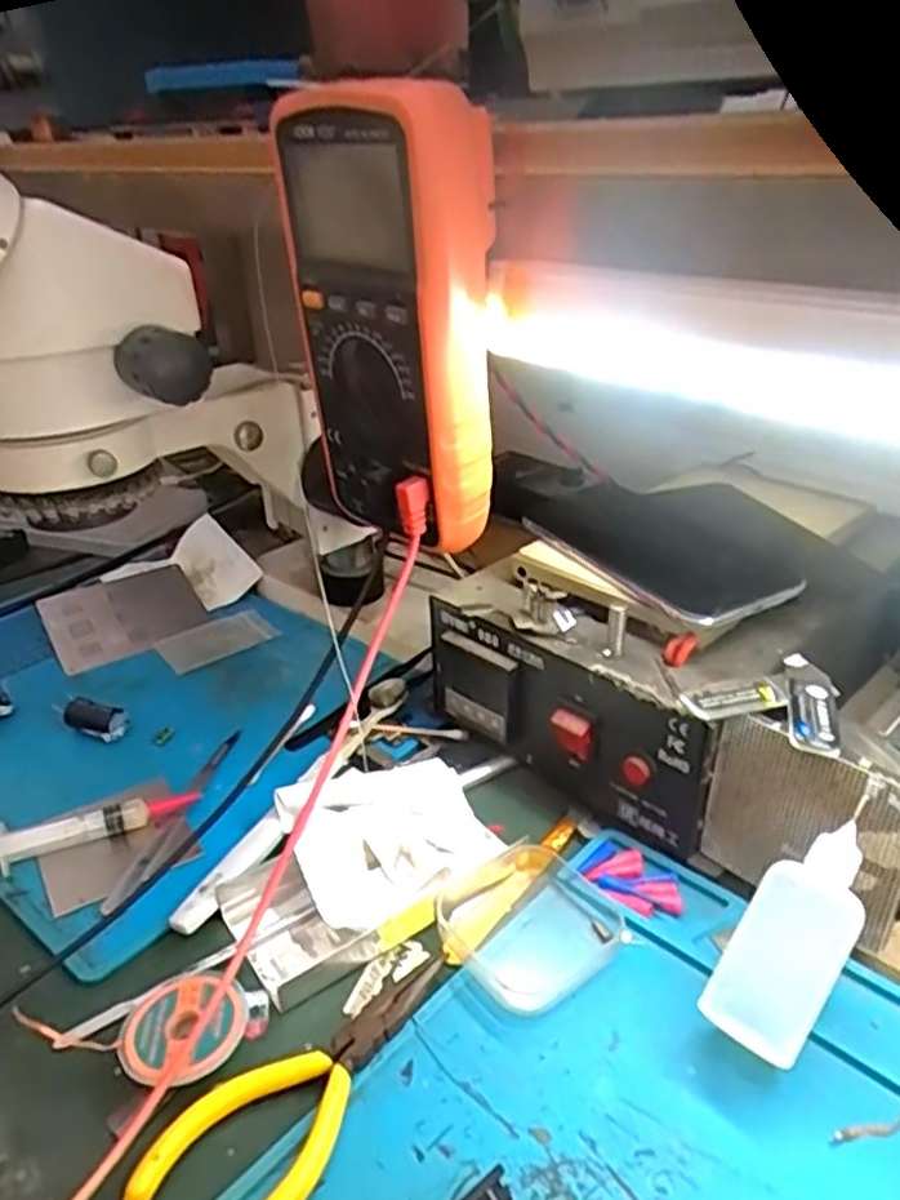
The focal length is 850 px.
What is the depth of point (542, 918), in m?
0.35
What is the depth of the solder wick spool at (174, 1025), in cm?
31.5
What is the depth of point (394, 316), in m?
0.33
